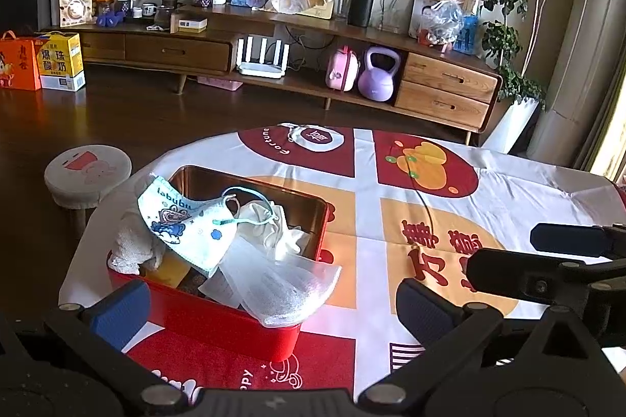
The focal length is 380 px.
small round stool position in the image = x=88, y=175
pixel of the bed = Can't see any bed.
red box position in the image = x=196, y=313
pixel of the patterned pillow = Not in the image.
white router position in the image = x=260, y=67
